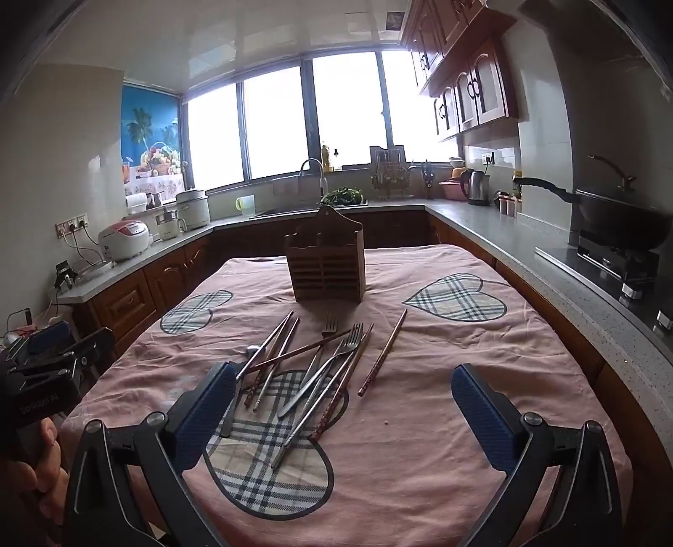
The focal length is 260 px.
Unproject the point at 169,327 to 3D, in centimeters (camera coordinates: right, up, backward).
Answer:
(-36.9, -8.3, -46.2)

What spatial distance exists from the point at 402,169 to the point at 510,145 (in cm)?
82.5

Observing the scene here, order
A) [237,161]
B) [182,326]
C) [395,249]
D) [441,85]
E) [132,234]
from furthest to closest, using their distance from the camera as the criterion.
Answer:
[237,161]
[441,85]
[132,234]
[395,249]
[182,326]

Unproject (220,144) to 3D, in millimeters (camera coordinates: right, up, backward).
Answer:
(-1210, 1433, -2088)

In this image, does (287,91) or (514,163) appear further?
(287,91)

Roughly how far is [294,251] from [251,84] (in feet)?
8.055

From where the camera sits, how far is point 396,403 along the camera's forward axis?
0.896 feet

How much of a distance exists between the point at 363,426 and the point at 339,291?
308 millimetres

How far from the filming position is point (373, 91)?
180.7 cm

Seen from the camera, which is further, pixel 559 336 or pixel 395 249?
pixel 395 249

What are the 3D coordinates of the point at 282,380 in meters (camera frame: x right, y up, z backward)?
(-0.080, -0.122, -0.327)

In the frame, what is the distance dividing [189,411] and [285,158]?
245.3 centimetres

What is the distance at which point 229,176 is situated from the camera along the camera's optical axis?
2218 mm

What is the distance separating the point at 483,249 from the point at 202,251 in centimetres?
160.5

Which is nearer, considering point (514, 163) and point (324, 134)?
point (514, 163)

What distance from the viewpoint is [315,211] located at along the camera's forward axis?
61.30 inches

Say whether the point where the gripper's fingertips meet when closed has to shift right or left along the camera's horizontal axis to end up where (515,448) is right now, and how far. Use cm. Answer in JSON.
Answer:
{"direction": "right", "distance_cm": 5.2}

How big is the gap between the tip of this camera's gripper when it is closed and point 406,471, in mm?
156

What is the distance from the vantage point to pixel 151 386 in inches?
11.99

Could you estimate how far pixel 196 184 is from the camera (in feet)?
7.414

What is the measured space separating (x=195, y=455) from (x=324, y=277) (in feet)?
1.498

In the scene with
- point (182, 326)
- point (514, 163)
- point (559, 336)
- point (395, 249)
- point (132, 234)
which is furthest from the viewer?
point (514, 163)

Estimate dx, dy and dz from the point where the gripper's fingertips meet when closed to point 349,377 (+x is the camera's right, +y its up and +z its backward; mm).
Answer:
(8, -76, -189)

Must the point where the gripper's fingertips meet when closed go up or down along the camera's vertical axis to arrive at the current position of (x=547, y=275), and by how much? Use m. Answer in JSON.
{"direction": "up", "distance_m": 0.064}

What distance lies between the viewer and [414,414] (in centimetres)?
25.3

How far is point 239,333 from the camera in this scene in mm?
435

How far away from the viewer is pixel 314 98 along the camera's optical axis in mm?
1862
